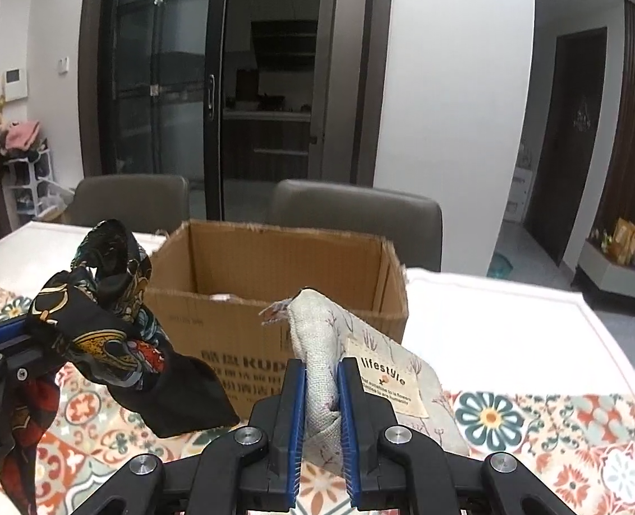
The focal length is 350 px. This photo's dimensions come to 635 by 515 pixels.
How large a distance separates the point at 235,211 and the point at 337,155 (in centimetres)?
147.6

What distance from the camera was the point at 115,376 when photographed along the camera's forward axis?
0.11 metres

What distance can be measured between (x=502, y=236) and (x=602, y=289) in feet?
4.02

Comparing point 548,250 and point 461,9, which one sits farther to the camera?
point 548,250

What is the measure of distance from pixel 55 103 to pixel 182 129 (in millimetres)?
878

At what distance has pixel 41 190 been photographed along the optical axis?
1512mm

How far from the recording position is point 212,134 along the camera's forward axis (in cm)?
149.9

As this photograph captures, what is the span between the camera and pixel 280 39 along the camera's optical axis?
3013mm

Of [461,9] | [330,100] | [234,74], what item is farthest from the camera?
[234,74]

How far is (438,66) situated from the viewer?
1.14 meters

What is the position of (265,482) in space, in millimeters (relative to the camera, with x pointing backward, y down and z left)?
(-66, 51, 12)

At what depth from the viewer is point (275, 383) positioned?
0.934ft

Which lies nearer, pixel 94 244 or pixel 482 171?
pixel 94 244

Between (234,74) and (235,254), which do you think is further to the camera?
(234,74)

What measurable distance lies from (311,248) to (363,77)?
117.2 centimetres

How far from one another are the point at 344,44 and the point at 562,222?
92.05 inches

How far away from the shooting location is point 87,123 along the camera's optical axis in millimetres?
1488

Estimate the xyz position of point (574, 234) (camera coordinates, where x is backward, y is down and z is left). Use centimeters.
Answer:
(-221.3, -21.8, -204.9)

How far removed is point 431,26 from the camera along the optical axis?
3.495ft

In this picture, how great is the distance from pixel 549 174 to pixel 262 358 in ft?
11.31

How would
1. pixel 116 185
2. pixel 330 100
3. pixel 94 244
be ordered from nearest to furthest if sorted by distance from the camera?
pixel 94 244, pixel 116 185, pixel 330 100

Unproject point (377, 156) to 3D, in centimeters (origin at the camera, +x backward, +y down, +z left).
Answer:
(-134.9, -41.1, -24.3)

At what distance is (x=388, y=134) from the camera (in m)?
1.30
